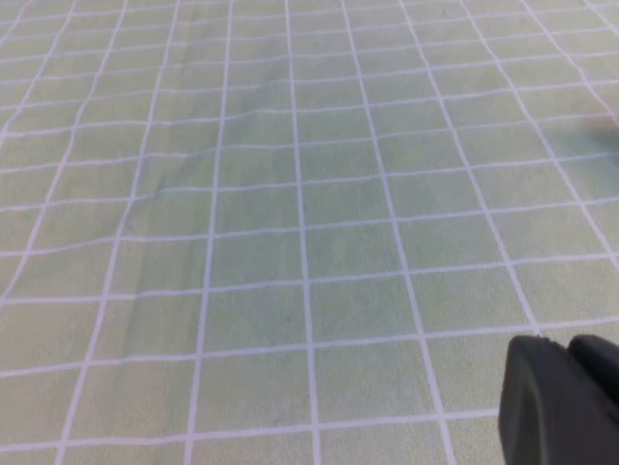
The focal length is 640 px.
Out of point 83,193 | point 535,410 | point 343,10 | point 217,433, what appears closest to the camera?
point 535,410

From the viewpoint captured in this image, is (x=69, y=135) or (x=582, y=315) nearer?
(x=582, y=315)

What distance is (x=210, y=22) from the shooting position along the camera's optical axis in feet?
2.000

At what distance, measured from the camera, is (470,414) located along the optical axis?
0.898ft

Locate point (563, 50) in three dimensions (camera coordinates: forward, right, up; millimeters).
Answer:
(528, 205, 147)

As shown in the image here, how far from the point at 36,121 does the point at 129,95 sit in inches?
2.77

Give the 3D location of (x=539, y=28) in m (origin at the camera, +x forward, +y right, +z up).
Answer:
(0.564, 0.198, 0.176)

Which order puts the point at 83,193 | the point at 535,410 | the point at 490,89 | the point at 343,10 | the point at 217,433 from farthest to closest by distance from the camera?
the point at 343,10
the point at 490,89
the point at 83,193
the point at 217,433
the point at 535,410

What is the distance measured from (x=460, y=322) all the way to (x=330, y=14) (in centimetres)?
39.6

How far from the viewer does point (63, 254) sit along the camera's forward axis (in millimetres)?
367

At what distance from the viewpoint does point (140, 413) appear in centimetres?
28.5

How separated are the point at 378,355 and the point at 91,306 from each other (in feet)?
0.497

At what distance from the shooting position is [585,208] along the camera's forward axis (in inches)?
14.63

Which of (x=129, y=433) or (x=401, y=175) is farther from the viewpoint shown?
(x=401, y=175)

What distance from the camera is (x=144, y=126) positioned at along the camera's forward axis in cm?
46.9

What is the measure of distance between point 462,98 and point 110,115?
26.1 cm

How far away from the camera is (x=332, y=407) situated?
281 mm

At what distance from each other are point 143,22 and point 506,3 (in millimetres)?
338

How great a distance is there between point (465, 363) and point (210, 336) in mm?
123

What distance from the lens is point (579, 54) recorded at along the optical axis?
520 millimetres

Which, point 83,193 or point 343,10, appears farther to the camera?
point 343,10

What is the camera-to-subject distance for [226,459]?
26.6 centimetres

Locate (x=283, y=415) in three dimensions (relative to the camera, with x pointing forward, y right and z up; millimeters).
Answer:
(280, -11, -80)
